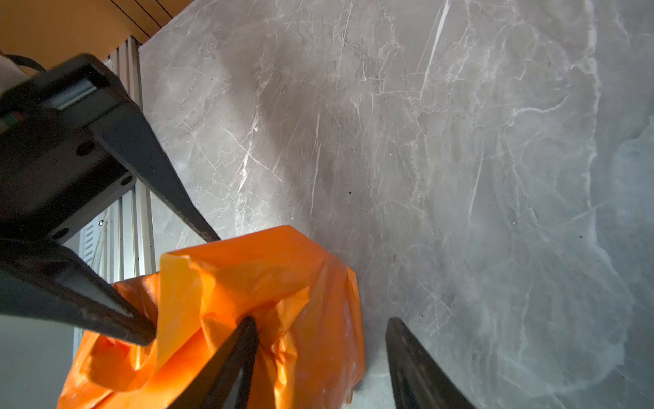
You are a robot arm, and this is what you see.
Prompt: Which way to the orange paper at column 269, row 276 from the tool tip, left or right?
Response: left

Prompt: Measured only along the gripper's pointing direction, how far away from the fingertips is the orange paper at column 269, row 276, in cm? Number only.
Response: 1.1

